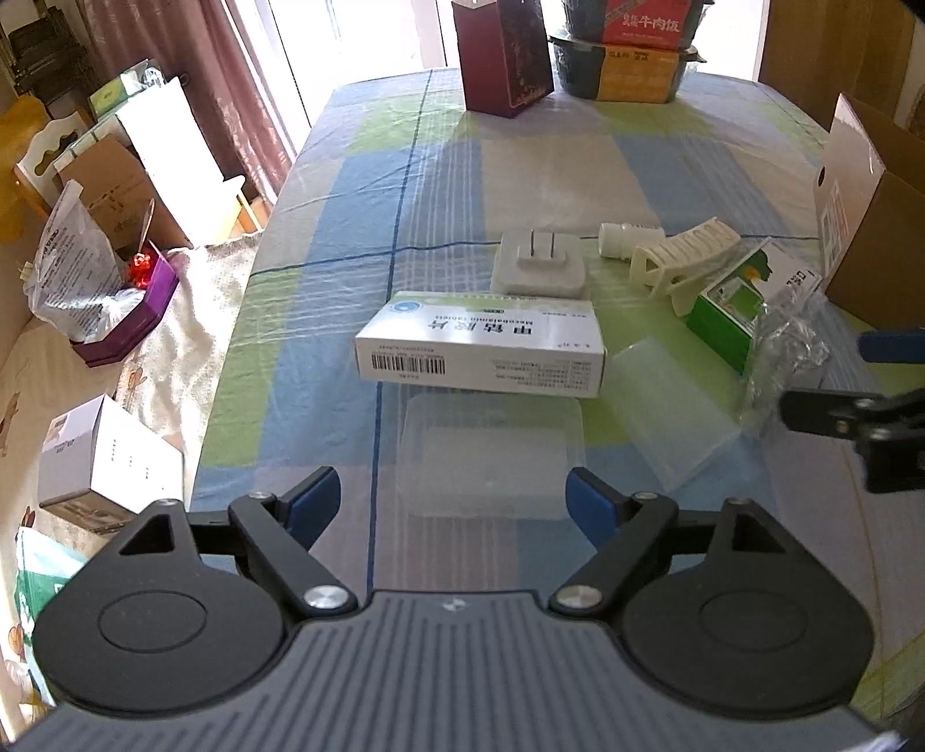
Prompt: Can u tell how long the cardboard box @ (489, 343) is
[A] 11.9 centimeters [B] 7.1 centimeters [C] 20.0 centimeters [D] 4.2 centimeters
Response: [A] 11.9 centimeters

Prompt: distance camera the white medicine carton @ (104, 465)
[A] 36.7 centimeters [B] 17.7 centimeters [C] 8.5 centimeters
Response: [A] 36.7 centimeters

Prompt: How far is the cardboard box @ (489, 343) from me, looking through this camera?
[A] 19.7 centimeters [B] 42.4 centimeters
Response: [A] 19.7 centimeters

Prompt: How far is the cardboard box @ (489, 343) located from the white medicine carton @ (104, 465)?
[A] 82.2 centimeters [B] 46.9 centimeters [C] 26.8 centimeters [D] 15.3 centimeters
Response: [B] 46.9 centimeters

